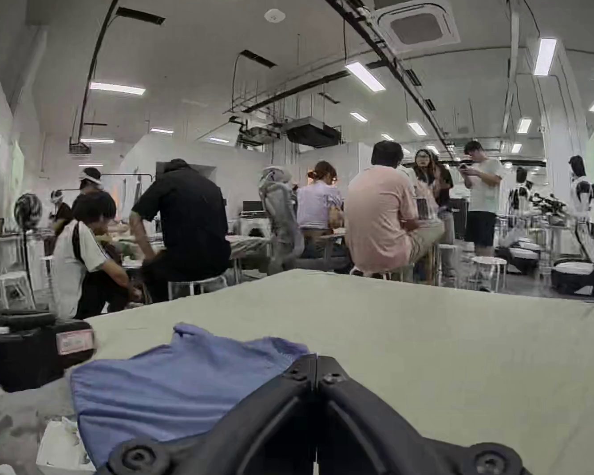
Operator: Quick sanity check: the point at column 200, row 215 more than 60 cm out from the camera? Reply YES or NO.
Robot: YES.
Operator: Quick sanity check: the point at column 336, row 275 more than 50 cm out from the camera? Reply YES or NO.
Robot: YES.
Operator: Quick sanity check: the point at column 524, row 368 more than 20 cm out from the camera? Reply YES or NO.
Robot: YES.
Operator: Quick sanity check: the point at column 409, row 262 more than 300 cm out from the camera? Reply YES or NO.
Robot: NO.
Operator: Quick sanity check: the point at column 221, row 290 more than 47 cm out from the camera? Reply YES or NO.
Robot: YES.
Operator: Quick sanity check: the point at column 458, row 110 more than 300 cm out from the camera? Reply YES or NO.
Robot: YES.
